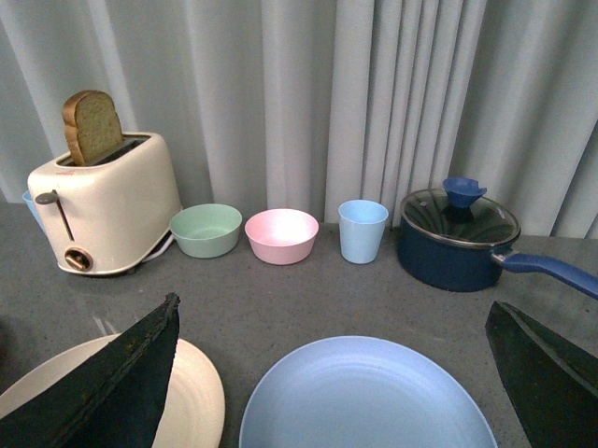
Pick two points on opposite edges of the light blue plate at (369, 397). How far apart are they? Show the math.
Actual size ≈ 20.6 cm
Opposite edges: (254, 392), (465, 392)
Size in the image = 465 − 254 = 211 px
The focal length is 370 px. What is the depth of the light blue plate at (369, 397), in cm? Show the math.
Distance = focal length × actual size ÷ size in the image = 370 × 20.6 ÷ 211 = 36.1 cm
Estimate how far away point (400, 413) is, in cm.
36.6
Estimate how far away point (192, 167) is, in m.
0.707
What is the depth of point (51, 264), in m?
0.584
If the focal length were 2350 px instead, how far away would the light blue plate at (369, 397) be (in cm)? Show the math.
Distance = focal length × actual size ÷ size in the image = 2350 × 20.6 ÷ 211 = 229.4 cm
